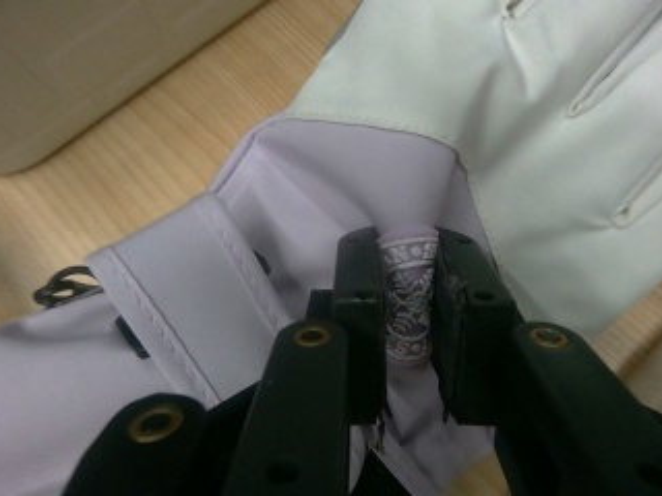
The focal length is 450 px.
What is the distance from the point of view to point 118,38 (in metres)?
0.17

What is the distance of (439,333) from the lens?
0.09 m

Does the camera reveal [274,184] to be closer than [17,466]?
Yes

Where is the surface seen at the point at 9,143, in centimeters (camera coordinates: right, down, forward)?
(-12.2, -4.0, 17.9)

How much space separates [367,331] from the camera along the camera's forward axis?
0.07 metres

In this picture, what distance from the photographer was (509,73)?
99 mm

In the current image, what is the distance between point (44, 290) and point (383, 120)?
144 mm

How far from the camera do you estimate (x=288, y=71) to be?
0.20 m

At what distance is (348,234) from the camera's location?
0.331 ft

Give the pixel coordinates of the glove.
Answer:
(561, 133)

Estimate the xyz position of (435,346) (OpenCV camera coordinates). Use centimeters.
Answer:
(2.2, 2.0, 9.1)

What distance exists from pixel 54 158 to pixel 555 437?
213 mm

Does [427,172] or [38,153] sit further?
[38,153]

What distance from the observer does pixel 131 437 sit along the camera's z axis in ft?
0.18

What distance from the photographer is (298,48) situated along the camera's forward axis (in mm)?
202

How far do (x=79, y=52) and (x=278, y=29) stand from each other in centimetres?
8.2

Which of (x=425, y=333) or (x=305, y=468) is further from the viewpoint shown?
(x=425, y=333)

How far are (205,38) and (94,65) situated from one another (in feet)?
0.16
